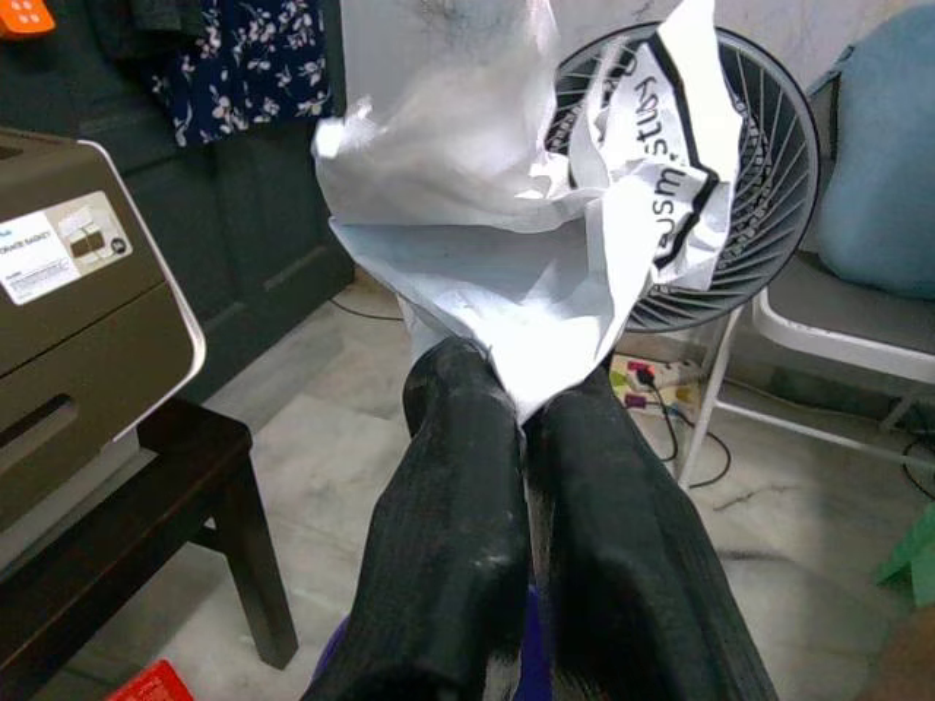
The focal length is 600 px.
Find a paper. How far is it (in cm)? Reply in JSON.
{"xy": [628, 215], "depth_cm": 9.3}
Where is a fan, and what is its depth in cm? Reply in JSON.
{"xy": [777, 183], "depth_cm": 48.5}
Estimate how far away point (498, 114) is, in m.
0.08
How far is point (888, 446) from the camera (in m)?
1.19
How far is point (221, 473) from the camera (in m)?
0.58
